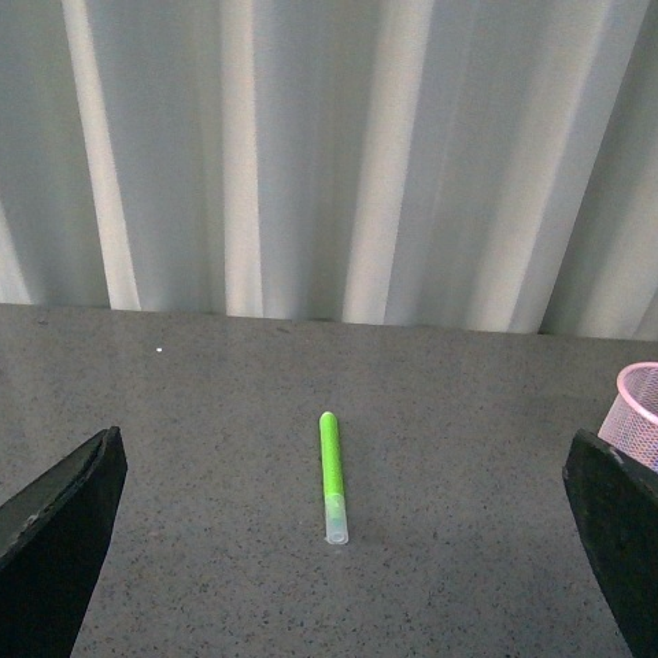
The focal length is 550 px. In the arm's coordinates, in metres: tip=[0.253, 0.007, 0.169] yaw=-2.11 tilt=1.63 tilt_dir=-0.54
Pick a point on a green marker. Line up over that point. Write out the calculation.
Green marker: at (335, 494)
Going straight down, the gripper lands: below the image
Error right in the image ≈ 0.033 m
Error up in the image ≈ 0.245 m
Image right, in the arm's axes = (cos(yaw), sin(yaw)) = (cos(-2.11), sin(-2.11)) = (-0.513, -0.858)
Image up, in the arm's axes = (-sin(yaw), cos(yaw)) = (0.858, -0.513)
Move = error right × image right + error up × image up = 0.033 × (-0.513, -0.858) + 0.245 × (0.858, -0.513) = (0.193, -0.154) m
Target = tip + move = (0.253, 0.007) + (0.193, -0.154) = (0.446, -0.147) m
Distance to move = √(0.193² + (-0.154)²) = 0.247 m
Lined up already (within 0.02 m)? 0.247 ≥ 0.02, so no
